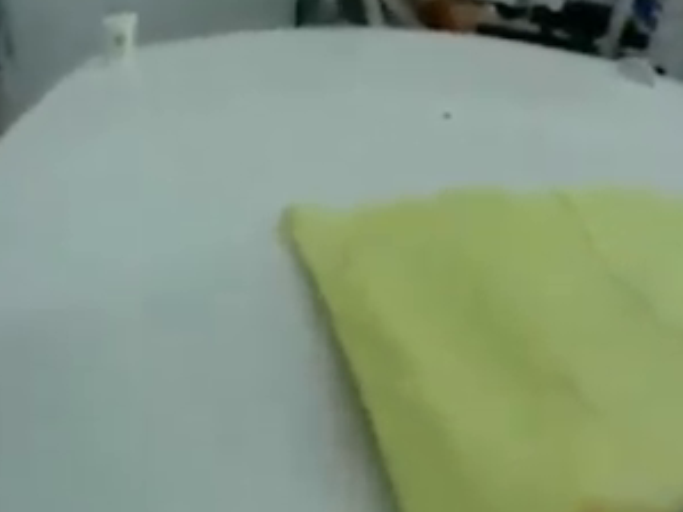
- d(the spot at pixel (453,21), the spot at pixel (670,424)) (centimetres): 118.9
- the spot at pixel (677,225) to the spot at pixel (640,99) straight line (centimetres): 56.5
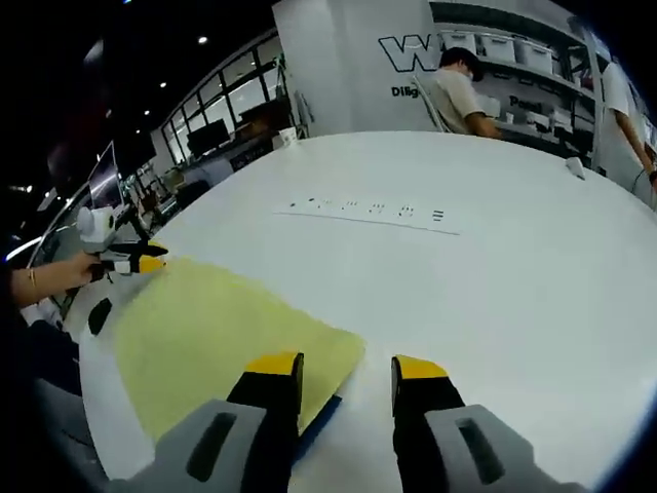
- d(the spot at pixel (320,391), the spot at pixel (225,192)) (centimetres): 58.6
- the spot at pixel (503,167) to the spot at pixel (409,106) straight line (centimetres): 207.0
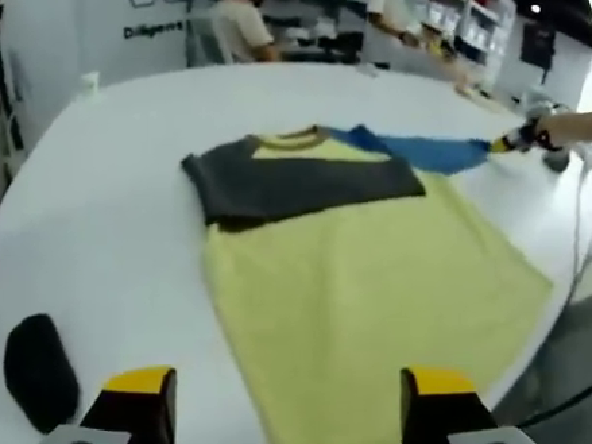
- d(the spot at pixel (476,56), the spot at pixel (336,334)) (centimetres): 441.7
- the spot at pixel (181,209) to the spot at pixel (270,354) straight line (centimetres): 19.1
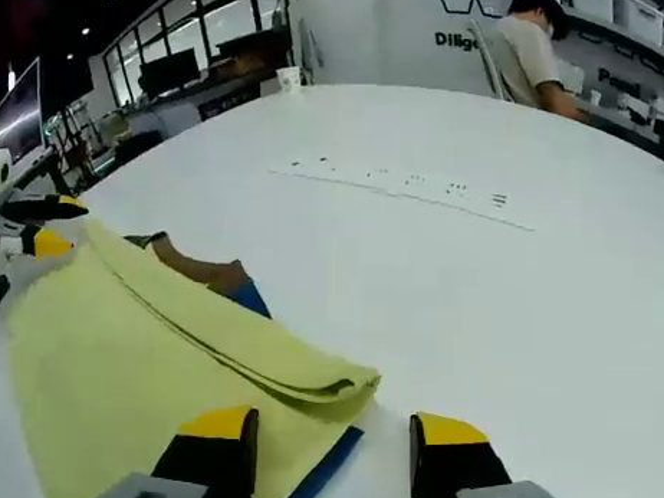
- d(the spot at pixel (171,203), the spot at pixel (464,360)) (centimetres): 34.1
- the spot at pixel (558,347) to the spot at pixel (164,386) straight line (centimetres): 21.8
